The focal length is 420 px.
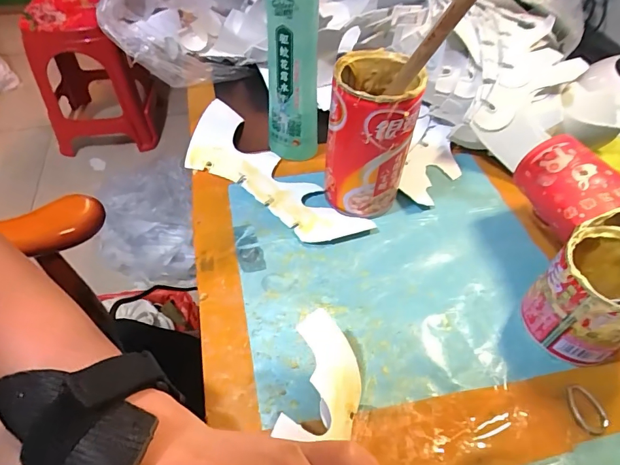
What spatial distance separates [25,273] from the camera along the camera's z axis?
0.234 meters

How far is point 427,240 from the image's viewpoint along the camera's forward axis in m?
0.349

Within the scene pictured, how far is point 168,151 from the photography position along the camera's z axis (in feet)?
4.877

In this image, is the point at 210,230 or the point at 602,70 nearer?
the point at 210,230

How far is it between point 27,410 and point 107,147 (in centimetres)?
146.8

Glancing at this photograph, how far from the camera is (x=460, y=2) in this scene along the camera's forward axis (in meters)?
0.186

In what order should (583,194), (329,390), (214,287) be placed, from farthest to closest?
(214,287)
(583,194)
(329,390)

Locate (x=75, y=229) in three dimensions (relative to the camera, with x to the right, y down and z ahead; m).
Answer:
(-0.275, -0.003, 0.490)

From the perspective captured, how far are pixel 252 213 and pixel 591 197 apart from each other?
25.0 centimetres

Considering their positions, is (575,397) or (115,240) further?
(115,240)

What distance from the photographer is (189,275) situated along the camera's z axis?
116.1 cm

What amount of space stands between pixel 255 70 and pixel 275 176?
176 millimetres

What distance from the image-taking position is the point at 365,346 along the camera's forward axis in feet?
0.941

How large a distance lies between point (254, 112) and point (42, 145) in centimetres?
134.1

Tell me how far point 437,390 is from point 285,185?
8.30 inches

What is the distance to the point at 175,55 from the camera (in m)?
0.491

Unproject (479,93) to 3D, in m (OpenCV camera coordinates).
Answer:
(0.147, -0.121, 0.364)

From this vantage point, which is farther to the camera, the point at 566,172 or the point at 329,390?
the point at 566,172

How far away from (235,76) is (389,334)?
36.1 cm

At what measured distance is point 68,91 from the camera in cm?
147.8

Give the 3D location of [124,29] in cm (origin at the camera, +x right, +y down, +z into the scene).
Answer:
(-19.9, -21.9, 44.9)

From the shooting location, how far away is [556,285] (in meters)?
0.259

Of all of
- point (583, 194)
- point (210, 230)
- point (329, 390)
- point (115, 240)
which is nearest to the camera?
point (329, 390)
